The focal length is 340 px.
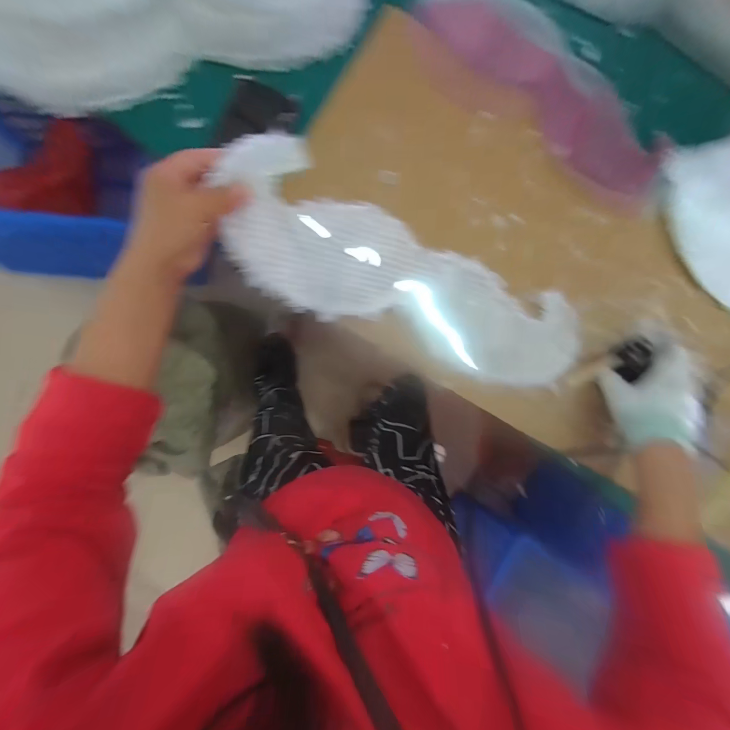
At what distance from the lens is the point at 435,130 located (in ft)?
1.52

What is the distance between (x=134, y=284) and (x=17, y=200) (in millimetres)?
1507

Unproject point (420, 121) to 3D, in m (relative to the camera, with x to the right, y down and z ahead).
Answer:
(0.075, -0.332, 0.462)

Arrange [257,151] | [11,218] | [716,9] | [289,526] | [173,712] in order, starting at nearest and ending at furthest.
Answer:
[173,712] < [257,151] < [289,526] < [716,9] < [11,218]

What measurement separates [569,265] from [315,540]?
45.7 centimetres

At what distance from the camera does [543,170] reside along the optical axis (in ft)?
1.48

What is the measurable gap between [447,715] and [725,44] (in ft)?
2.69

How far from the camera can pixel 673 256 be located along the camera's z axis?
0.45 meters

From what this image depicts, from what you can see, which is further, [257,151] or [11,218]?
[11,218]

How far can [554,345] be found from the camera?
1.392ft

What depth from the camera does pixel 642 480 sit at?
1.132 feet

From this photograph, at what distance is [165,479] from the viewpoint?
2.731 feet

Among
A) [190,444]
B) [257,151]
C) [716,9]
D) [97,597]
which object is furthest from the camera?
[190,444]

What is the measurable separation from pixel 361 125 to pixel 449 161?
5.03 inches

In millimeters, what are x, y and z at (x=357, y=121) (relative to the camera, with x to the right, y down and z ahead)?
(-10, -323, 448)

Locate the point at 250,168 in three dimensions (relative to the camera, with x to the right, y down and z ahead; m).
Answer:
(-0.101, -0.172, 0.295)

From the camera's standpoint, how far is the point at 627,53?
491 millimetres

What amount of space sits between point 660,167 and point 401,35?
0.39 m

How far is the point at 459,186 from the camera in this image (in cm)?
46.8

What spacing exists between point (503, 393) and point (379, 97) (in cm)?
42.2

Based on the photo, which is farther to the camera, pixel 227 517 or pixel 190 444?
pixel 190 444

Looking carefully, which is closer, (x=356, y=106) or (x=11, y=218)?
(x=356, y=106)

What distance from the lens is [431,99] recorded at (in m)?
0.46
